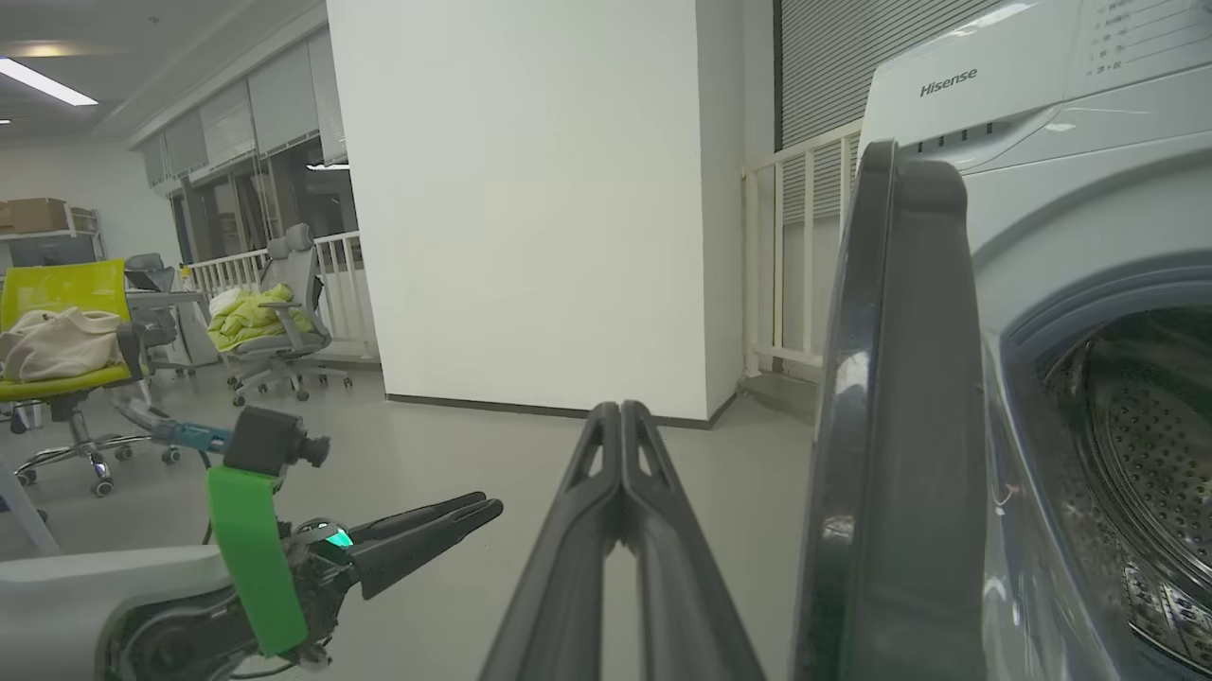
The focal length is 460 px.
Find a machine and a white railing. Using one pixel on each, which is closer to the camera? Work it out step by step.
Machine: pixel (1054, 96), depth ≈ 30.5 cm
White railing: pixel (789, 214), depth ≈ 161.0 cm
Depths: 30.5 < 161.0
Closer: machine
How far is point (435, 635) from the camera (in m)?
0.758
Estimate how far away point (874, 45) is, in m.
1.371
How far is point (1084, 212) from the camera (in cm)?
30.0
